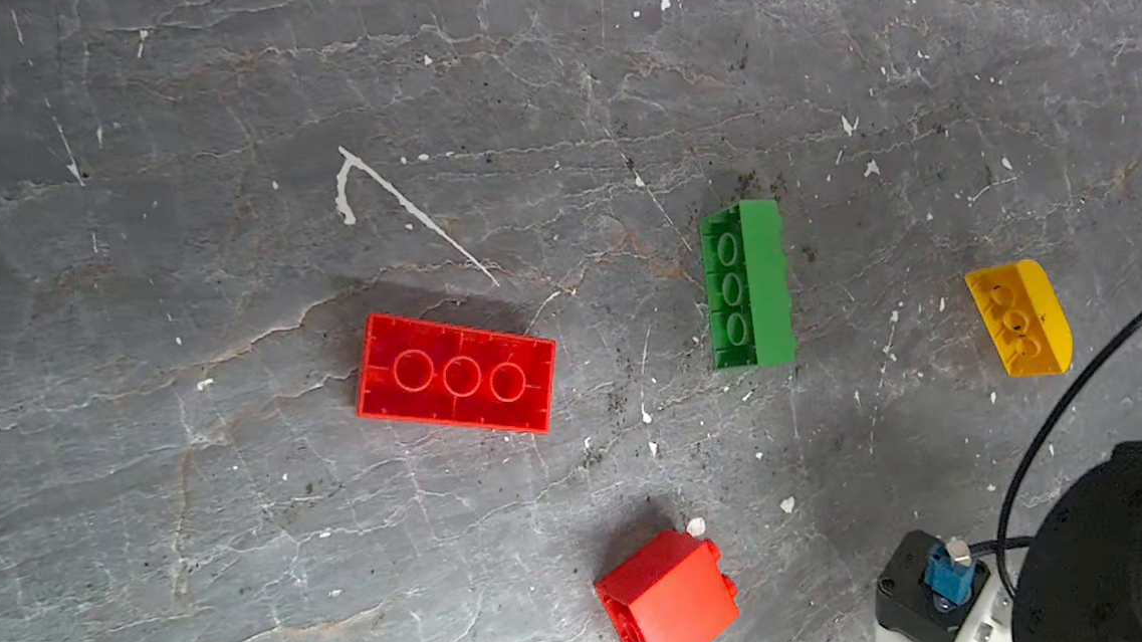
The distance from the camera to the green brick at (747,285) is 27.3 cm.
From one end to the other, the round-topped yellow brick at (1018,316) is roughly 6.4 cm.
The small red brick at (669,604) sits 24.7 cm from the camera.
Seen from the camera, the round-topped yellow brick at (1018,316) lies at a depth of 36.9 cm.
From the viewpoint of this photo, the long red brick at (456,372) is 23.1 cm away.
